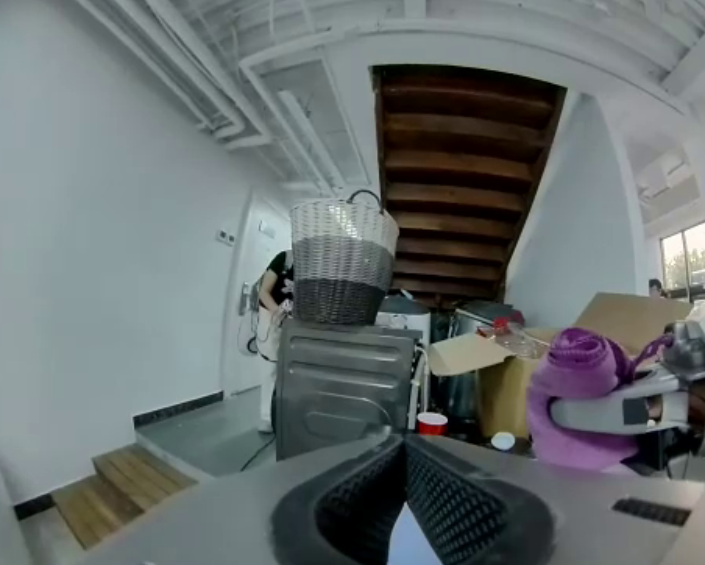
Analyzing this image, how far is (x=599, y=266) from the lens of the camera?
0.864 metres

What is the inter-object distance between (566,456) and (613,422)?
0.178 feet

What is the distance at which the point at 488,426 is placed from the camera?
2.099 feet

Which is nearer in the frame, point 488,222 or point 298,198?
point 488,222

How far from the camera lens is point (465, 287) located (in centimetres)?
248.2

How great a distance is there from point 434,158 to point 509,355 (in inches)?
64.93

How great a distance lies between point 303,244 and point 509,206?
1786 millimetres

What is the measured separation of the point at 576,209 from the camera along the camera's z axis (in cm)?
111.8

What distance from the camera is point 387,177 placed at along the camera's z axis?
1934 mm

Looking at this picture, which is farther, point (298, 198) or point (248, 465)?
point (298, 198)

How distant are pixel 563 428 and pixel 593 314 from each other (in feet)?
3.929

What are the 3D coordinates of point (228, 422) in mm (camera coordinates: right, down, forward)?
(-1000, 1018, 1570)

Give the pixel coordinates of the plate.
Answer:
[412, 550]

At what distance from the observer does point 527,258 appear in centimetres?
187.0

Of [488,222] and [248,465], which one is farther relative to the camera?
[488,222]

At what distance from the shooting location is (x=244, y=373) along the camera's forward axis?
7.489ft

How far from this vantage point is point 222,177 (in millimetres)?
1977

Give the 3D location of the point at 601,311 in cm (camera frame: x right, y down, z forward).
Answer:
(118.0, 9.1, 74.0)
